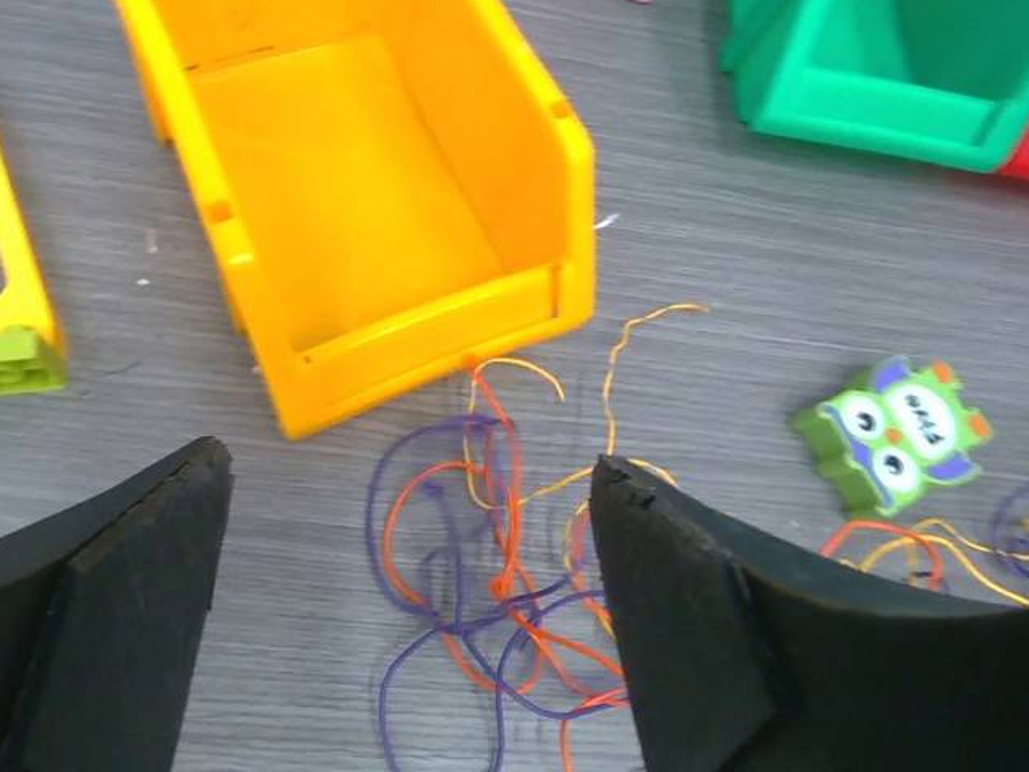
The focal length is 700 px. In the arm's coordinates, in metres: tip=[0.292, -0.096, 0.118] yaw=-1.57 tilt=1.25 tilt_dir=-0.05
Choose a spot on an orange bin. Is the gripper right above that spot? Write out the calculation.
Orange bin: pixel (384, 188)
Where the gripper would land: (365, 544)
Offset right in the picture ≈ 0.002 m
Offset up in the picture ≈ 0.145 m
Picture right, in the arm's axes = (cos(yaw), sin(yaw)) = (cos(-1.57), sin(-1.57)) = (0.001, -1.000)
Picture up, in the arm's axes = (-sin(yaw), cos(yaw)) = (1.000, 0.001)
Move = offset right × picture right + offset up × picture up = 0.002 × (0.001, -1.000) + 0.145 × (1.000, 0.001) = (0.145, -0.002) m
Target = tip + move = (0.292, -0.096) + (0.145, -0.002) = (0.437, -0.098) m
Length of the move = √(0.145² + (-0.002)²) = 0.145 m
Lined up (within 0.02 m)? 0.145 ≥ 0.02, so no
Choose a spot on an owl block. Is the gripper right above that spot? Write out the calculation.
Owl block: pixel (895, 432)
Where the gripper would land: (365, 544)
Offset right in the picture ≈ 0.207 m
Offset up in the picture ≈ 0.046 m
Picture right, in the arm's axes = (cos(yaw), sin(yaw)) = (cos(-1.57), sin(-1.57)) = (0.001, -1.000)
Picture up, in the arm's axes = (-sin(yaw), cos(yaw)) = (1.000, 0.001)
Move = offset right × picture right + offset up × picture up = 0.207 × (0.001, -1.000) + 0.046 × (1.000, 0.001) = (0.046, -0.207) m
Target = tip + move = (0.292, -0.096) + (0.046, -0.207) = (0.338, -0.303) m
Length of the move = √(0.046² + (-0.207)²) = 0.212 m
Lined up (within 0.02 m)? 0.212 ≥ 0.02, so no
